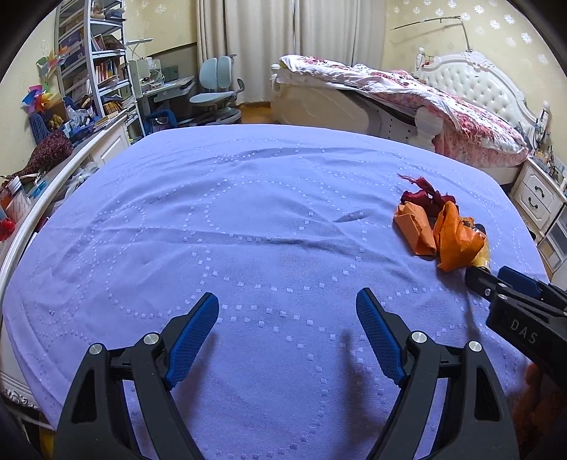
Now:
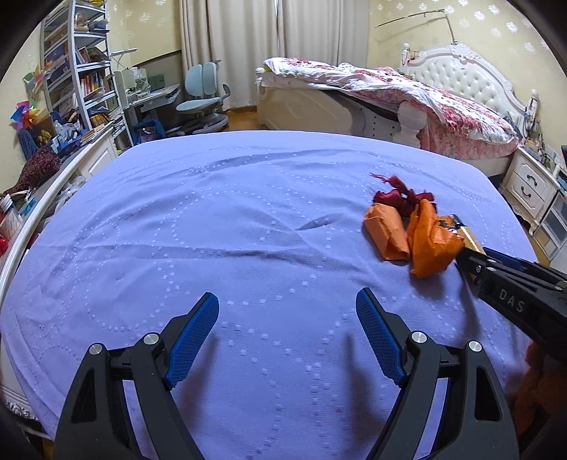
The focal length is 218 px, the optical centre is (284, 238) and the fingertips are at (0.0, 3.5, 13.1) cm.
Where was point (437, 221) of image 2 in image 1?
[461, 221]
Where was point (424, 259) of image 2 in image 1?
[450, 254]
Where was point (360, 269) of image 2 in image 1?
[394, 261]
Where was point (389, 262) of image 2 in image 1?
[418, 256]
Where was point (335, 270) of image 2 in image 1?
[372, 261]
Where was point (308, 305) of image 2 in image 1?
[349, 293]
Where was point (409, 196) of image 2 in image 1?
[435, 197]
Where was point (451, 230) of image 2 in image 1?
[474, 229]
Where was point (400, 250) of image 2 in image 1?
[429, 246]
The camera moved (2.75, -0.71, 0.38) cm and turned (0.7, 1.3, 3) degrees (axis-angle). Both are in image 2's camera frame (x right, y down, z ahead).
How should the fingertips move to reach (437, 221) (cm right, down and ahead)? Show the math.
Same point in image 1: (461, 221)
Lens distortion: too large to triangulate
Estimated depth ≈ 13.9 cm
Right of the camera ≈ 11.9 cm
Down from the camera ≈ -1.3 cm
From the fingertips = (right, down, depth) − fingertips = (11.9, -1.3, 13.9) − (0.0, 3.5, 13.1) = (11.9, -4.8, 0.8) cm
Between the fingers? no
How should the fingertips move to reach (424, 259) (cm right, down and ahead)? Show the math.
Same point in image 1: (450, 254)
Lens distortion: too large to triangulate
Estimated depth ≈ 12.8 cm
Right of the camera ≈ 9.7 cm
Down from the camera ≈ 1.5 cm
From the fingertips = (right, down, depth) − fingertips = (9.7, 1.5, 12.8) − (0.0, 3.5, 13.1) = (9.7, -2.0, -0.3) cm
Between the fingers? no
